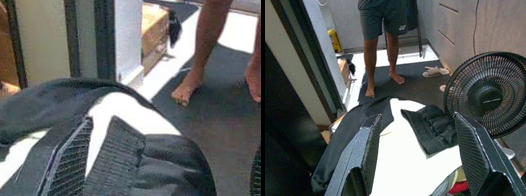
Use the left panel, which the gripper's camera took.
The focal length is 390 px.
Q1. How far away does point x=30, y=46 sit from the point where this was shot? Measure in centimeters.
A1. 129.5cm.

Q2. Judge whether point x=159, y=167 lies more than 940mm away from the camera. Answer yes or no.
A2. No.

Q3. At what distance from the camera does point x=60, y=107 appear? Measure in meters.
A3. 0.467m.

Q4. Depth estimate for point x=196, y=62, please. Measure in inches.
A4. 59.5in.

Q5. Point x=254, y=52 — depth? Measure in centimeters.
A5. 155.7cm.

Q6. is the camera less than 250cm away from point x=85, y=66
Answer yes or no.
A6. Yes.

